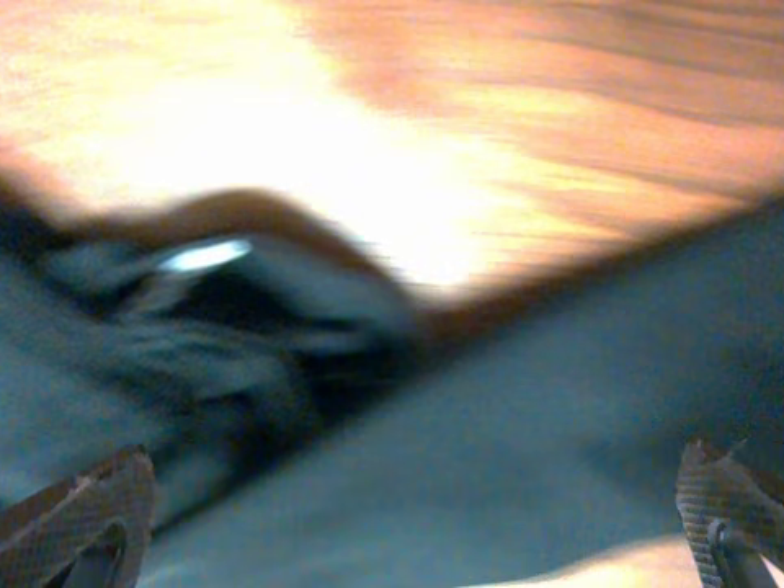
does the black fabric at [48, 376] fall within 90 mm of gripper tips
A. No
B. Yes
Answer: A
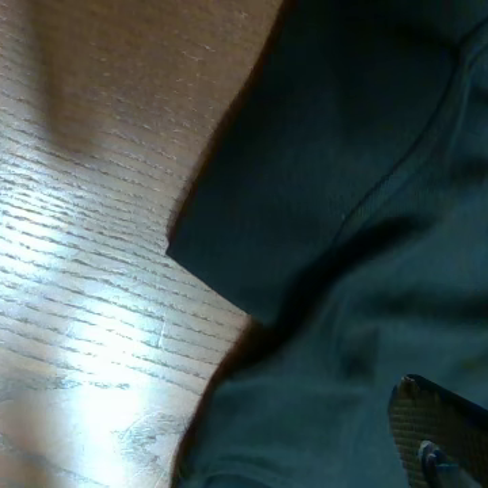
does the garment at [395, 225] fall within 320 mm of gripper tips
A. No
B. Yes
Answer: B
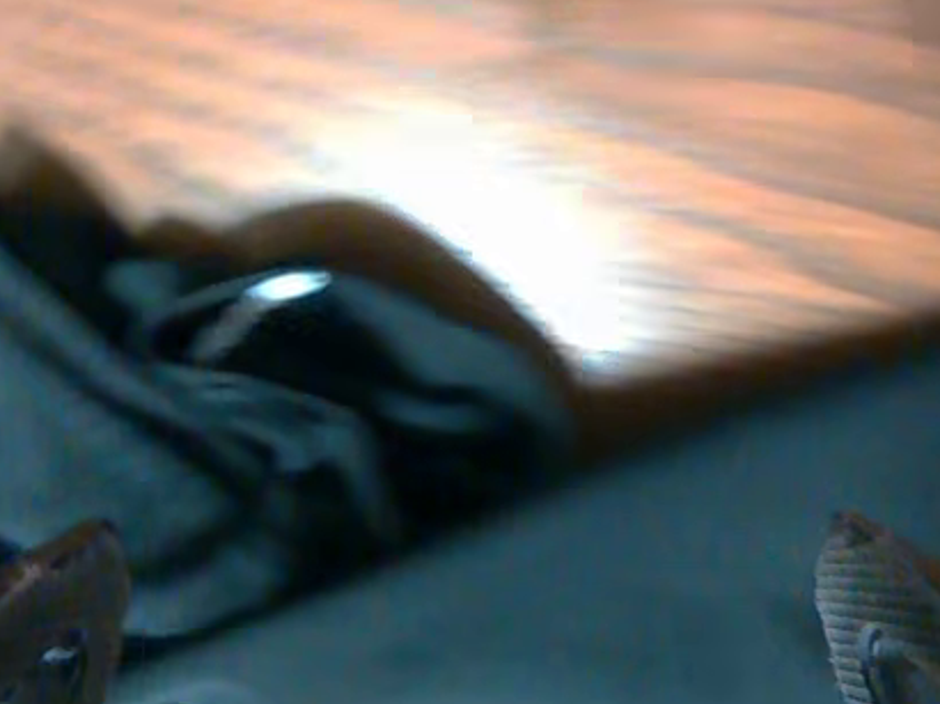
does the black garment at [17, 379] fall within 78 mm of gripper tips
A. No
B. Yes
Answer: A
